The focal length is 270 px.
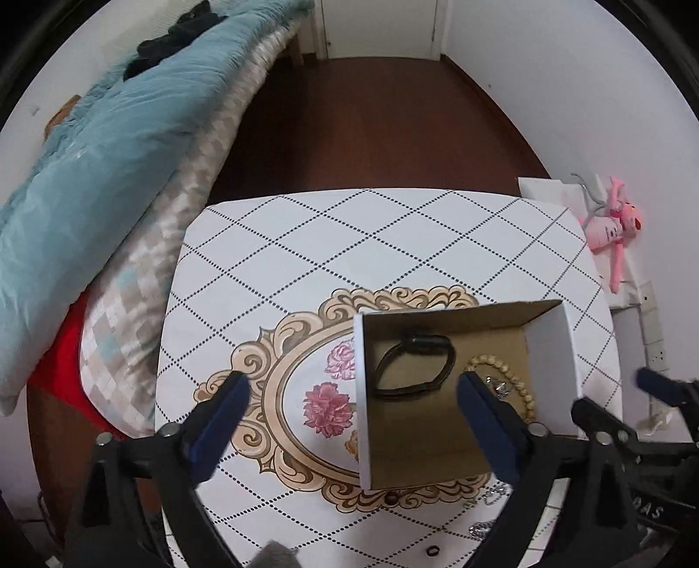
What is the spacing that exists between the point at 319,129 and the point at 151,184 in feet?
3.109

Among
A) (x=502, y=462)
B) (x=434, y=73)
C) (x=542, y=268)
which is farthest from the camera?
(x=434, y=73)

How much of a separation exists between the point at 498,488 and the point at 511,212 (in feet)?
1.050

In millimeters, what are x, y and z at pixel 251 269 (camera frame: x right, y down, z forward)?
(-106, -29, 271)

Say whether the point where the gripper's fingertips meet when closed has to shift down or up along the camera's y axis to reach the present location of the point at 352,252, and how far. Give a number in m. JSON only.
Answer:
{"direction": "up", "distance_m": 0.080}

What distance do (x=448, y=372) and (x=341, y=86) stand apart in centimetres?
159.2

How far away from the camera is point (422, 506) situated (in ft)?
0.597

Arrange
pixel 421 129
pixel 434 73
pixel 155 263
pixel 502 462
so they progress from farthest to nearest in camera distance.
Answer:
pixel 434 73 → pixel 421 129 → pixel 155 263 → pixel 502 462

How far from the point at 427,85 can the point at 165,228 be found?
163.0 cm

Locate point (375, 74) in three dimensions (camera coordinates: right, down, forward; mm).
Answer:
(152, -1384, 1245)

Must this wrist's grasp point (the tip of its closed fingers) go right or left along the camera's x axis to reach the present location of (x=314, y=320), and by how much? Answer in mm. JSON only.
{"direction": "left", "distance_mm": 34}

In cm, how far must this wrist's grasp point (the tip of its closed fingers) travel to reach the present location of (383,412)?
11.0

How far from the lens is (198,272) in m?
0.273

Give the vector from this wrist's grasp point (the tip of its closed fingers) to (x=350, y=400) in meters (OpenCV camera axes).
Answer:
(-0.001, 0.055, 0.092)

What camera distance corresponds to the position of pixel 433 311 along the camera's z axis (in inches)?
6.97

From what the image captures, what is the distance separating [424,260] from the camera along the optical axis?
0.879ft

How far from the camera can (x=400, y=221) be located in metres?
0.286

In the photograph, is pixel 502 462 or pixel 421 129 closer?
pixel 502 462

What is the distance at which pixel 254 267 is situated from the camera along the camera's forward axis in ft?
0.893

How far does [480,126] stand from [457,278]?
125.8 cm

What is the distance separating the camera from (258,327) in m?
0.248

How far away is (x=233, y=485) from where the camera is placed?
191 mm

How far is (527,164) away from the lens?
912 millimetres

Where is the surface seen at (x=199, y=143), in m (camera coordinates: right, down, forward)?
(-0.272, -0.275, 0.366)

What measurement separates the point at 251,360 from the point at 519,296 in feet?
0.930

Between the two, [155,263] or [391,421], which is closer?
[391,421]

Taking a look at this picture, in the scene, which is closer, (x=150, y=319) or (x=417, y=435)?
(x=417, y=435)
